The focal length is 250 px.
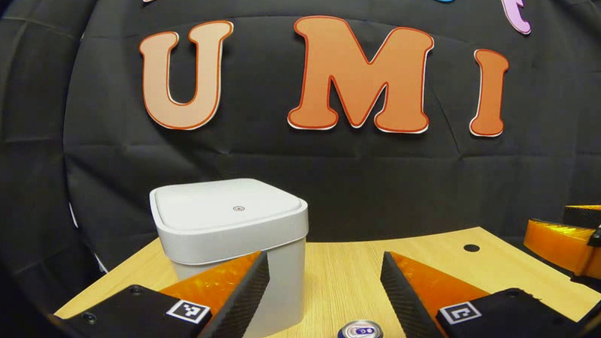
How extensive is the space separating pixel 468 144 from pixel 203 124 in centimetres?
75.5

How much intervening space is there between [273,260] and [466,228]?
2.522ft

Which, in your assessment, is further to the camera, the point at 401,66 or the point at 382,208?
the point at 382,208

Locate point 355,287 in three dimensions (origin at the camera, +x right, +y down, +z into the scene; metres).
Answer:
(0.127, 0.340, 0.524)

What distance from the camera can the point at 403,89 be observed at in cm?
53.6

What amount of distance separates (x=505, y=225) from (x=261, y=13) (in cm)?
117.9

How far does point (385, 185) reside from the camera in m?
0.648

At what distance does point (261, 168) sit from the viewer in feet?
2.058

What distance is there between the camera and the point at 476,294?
0.073m

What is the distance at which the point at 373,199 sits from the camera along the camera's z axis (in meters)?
0.667

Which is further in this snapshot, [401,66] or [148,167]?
[148,167]

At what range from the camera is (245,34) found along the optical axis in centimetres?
50.7

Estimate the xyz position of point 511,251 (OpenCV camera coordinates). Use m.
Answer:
(0.679, 0.348, 0.523)

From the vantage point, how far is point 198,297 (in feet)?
0.284

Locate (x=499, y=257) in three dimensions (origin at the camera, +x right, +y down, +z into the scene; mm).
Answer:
(610, 348, 520)

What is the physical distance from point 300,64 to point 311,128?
180mm

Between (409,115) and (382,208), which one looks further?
(382,208)

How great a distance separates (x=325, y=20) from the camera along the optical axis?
490 mm

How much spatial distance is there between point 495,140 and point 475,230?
1.333ft

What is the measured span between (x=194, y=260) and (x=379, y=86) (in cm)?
55.8

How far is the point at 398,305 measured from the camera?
3.93 inches
